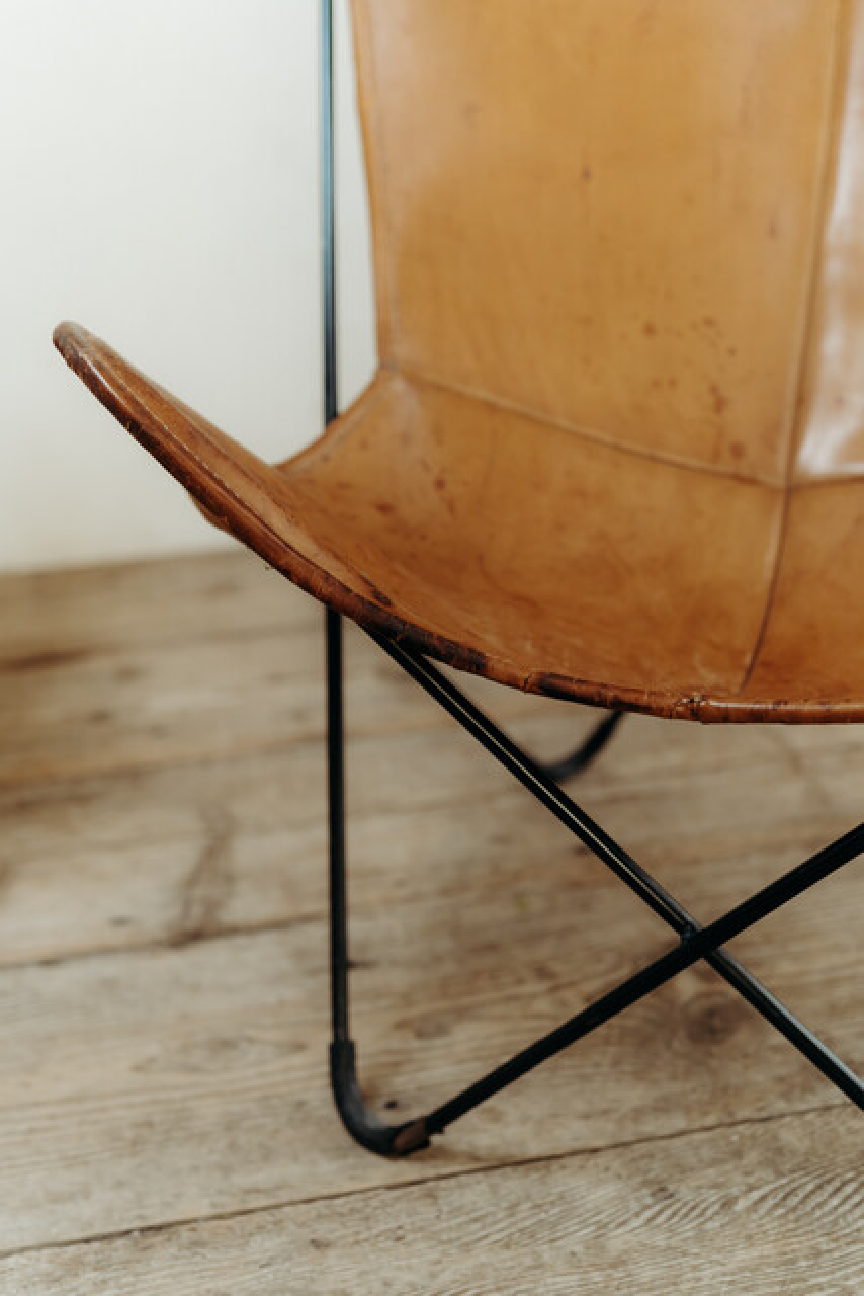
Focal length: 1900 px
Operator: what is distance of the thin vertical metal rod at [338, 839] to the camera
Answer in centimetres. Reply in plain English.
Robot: The depth at the thin vertical metal rod at [338, 839] is 119.6 cm.
